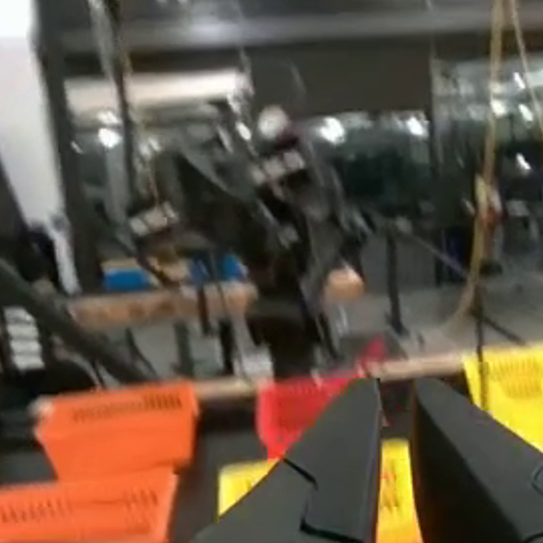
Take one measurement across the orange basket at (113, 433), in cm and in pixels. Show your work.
True size ~ 14.5 cm
Edges: (38, 442), (193, 422)
Size in the image = sqrt((193 - 38)**2 + (442 - 422)**2) = 156 px
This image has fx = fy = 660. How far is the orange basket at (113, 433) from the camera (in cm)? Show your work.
Distance from the camera = focal length * true size / size in the image = 660 * 14.5 / 156 = 61.3 cm
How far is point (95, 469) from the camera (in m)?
0.639
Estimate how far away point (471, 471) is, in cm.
7.2
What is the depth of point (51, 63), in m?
2.786
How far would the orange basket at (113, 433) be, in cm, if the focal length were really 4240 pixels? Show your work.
Distance from the camera = focal length * true size / size in the image = 4240 * 14.5 / 156 = 394.1 cm
